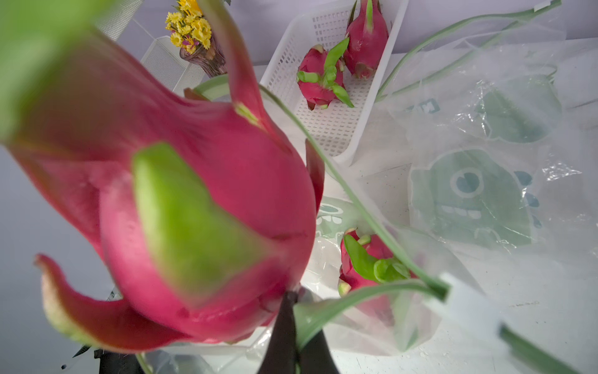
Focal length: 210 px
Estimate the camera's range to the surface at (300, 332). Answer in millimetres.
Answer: 69
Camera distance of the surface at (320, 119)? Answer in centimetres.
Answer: 48.7
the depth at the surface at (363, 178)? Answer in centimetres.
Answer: 40.0
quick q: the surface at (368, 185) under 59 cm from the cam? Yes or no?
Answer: yes
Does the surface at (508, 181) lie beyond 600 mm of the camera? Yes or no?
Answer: no
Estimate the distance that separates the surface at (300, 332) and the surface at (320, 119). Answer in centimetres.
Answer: 46.0
